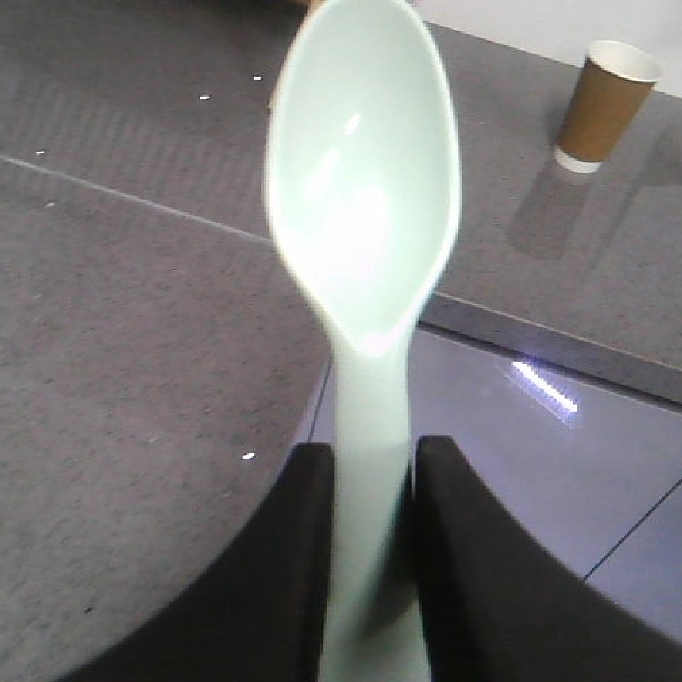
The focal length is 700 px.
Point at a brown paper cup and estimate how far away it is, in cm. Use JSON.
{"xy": [620, 74], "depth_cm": 78.0}
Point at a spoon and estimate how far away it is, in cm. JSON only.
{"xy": [361, 152], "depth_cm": 14.6}
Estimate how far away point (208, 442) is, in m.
0.49
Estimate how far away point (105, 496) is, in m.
0.45
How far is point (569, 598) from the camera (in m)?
0.07
